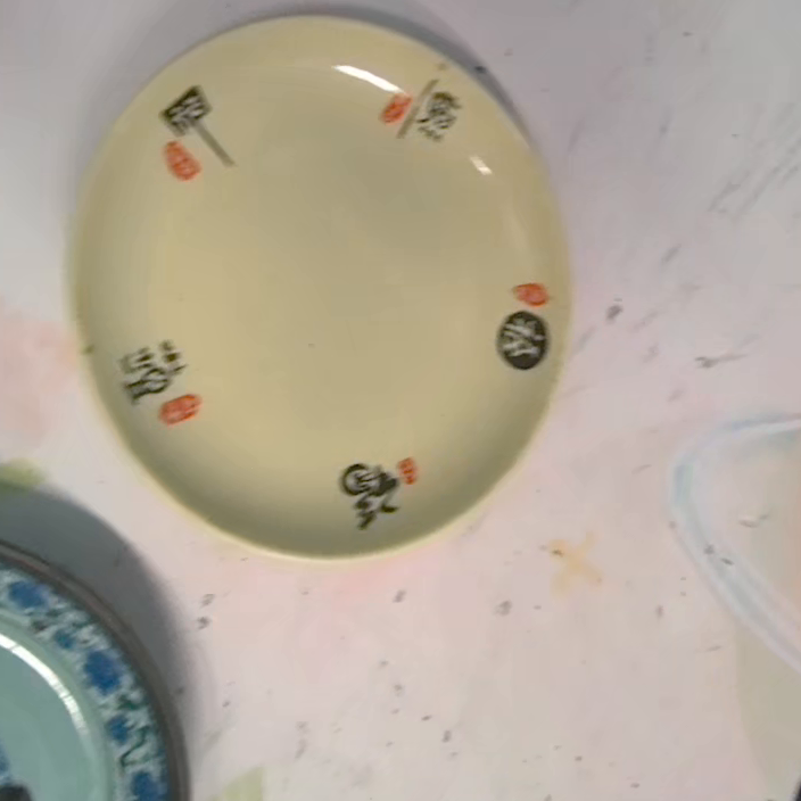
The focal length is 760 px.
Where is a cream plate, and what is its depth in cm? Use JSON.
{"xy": [319, 304], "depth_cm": 24.6}
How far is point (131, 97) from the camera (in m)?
0.233
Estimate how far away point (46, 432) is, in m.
0.221
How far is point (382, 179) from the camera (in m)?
0.254
